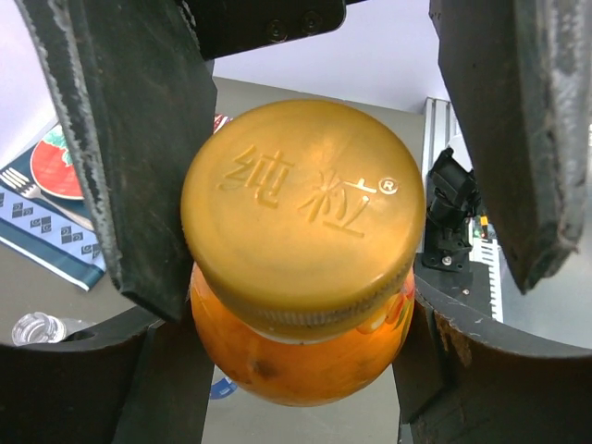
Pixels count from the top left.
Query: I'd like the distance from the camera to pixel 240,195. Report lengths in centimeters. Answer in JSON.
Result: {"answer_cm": 5.6}
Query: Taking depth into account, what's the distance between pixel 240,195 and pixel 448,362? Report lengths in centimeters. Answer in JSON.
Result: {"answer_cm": 6.2}
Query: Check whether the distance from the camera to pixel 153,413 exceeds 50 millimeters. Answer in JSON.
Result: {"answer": true}
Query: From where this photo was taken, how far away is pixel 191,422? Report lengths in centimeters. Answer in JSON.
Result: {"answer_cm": 10.0}
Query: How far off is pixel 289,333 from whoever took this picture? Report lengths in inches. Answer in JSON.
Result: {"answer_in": 2.5}
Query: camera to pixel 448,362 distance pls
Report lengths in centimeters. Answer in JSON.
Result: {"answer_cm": 8.2}
